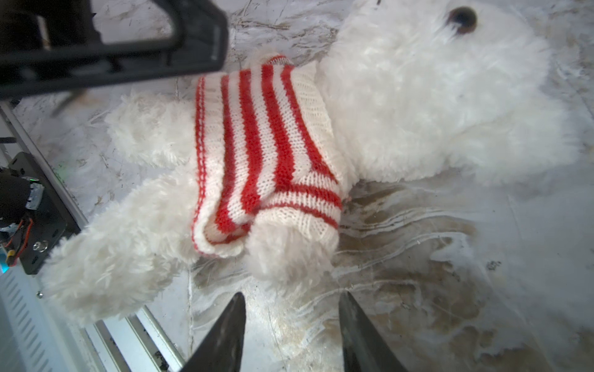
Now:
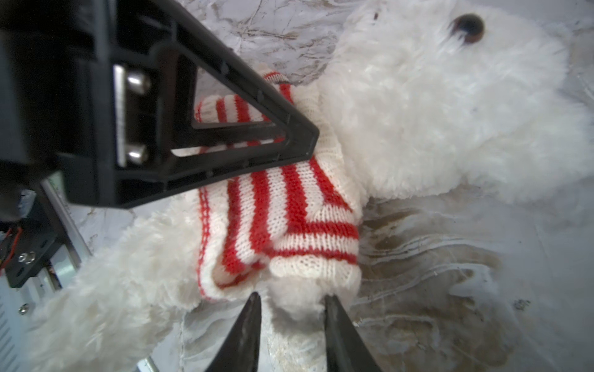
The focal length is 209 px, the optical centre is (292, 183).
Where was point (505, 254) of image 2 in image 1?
[480, 222]
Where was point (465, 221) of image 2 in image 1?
[445, 195]
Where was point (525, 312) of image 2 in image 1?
[496, 271]
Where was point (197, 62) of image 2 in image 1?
moved
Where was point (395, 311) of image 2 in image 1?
[382, 277]
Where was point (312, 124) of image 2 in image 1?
moved
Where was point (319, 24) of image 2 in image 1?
[310, 14]
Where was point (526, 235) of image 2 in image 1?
[499, 205]
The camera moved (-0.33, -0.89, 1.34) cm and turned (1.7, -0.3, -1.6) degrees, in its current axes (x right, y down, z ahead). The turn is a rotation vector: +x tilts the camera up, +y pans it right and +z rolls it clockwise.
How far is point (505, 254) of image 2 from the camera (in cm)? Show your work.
Match in image 1: (480, 222)
Lens distortion: small
Without the rotation = (480, 222) rotated by (-1.7, 0.3, 1.6) degrees = (482, 234)
Disparity in x = 482 - 505 = -23 px
Pixels from centre = 482 - 292 = 190 px
Depth = (focal length * move right - pixels from centre * move ahead) / disparity = (209 * (-0.33) - 190 * 1.34) / (-23) = (-68.97 - 254.6) / (-23) = -323.57 / (-23) = 14.1 cm
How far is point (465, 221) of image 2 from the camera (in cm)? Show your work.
Match in image 1: (445, 195)
Lens distortion: small
Without the rotation = (445, 195) rotated by (-1.7, 0.3, 1.6) degrees = (447, 206)
Disparity in x = 447 - 465 = -18 px
Pixels from centre = 447 - 292 = 155 px
Depth = (focal length * move right - pixels from centre * move ahead) / disparity = (209 * (-0.33) - 155 * 1.34) / (-18) = (-68.97 - 207.7) / (-18) = -276.67 / (-18) = 15.4 cm
